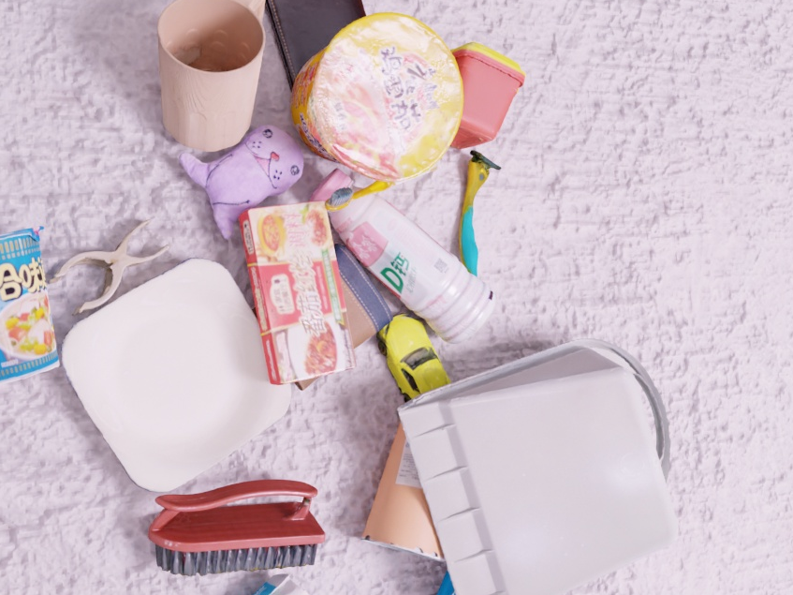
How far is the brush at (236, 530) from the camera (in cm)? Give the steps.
Edges: (148, 536), (316, 521)
Physical span parallel to the image plane ≈ 14.3 cm
Apparent span = √((316 - 148)² + (536 - 521)²) = 169 px
Focal length ≈ 860 px
Distance from the camera = focal length × physical span / apparent span = 860 × 14.3 / 169 = 72.8 cm
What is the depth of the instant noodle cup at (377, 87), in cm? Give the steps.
Edges: (292, 99), (464, 99)
Physical span parallel to the image plane ≈ 15.3 cm
Apparent span = 464 - 292 = 172 px
Distance from the camera = focal length × physical span / apparent span = 860 × 15.3 / 172 = 76.5 cm
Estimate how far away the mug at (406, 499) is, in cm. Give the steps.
Edges: (398, 424), (398, 549)
Physical span parallel to the image plane ≈ 11.5 cm
Apparent span = 549 - 424 = 125 px
Distance from the camera = focal length × physical span / apparent span = 860 × 11.5 / 125 = 79.1 cm
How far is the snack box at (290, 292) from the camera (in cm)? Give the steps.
Edges: (280, 205), (313, 379)
Physical span parallel to the image plane ≈ 15.4 cm
Apparent span = √((313 - 280)² + (379 - 205)²) = 177 px
Distance from the camera = focal length × physical span / apparent span = 860 × 15.4 / 177 = 74.8 cm
